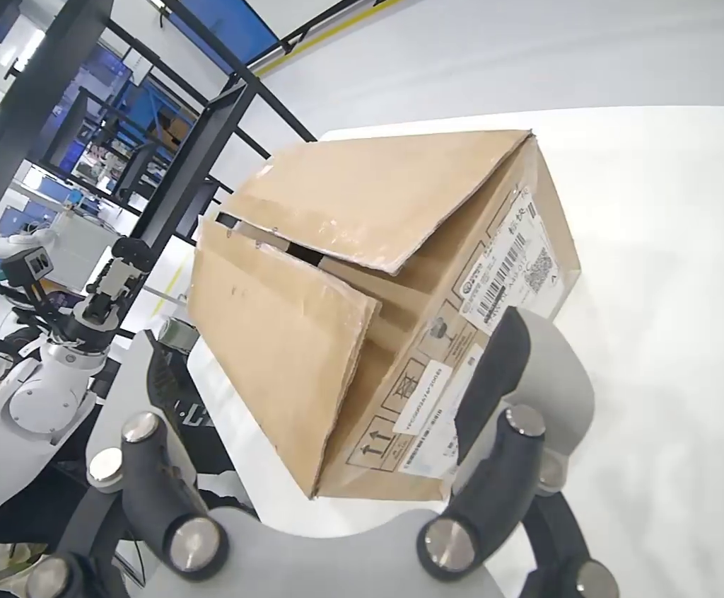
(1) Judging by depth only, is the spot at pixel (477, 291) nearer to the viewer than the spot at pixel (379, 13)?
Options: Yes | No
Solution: Yes
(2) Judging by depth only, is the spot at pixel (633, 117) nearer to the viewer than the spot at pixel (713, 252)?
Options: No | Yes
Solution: No
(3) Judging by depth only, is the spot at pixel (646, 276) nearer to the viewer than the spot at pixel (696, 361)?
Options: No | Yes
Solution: No
